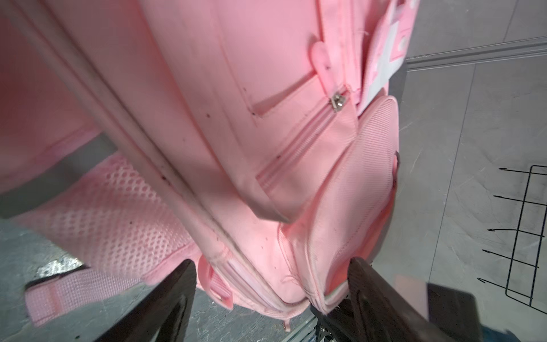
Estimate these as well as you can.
gripper tip distance to the bag located at (236, 118) (cm)	7
sideways and up-down end effector shift to the strap located at (59, 293) (cm; count right and up as positive)	-14, -5
in-plane offset from the gripper's centerline to the closed zip located at (298, 148) (cm; positive means right and up)	2, 5
the closed zip located at (298, 148) offset from the fingertips along pointing direction (cm)	4
axial distance tip to the strap located at (59, 293) (cm)	2
